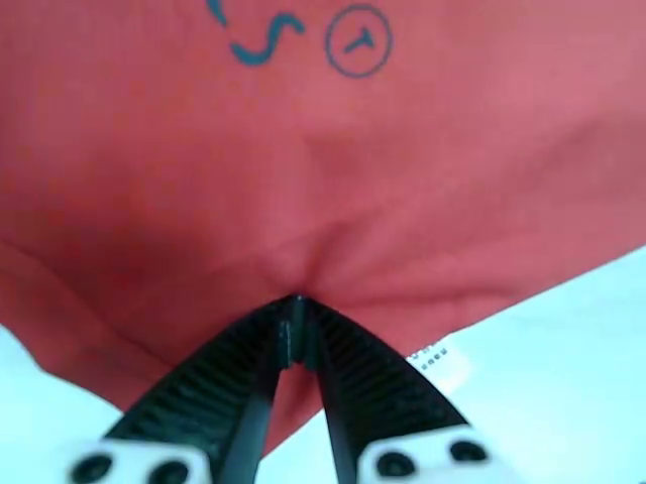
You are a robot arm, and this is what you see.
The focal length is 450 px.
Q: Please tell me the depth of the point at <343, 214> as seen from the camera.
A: 11.7 centimeters, roughly.
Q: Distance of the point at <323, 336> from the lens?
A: That's 11.1 centimeters.
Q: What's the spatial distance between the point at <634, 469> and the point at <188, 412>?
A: Straight line: 18.2 centimeters.
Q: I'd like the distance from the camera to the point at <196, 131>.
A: 10.1 centimeters from the camera.
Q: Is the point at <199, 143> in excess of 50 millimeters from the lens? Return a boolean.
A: true
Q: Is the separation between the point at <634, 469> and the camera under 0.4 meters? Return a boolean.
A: true
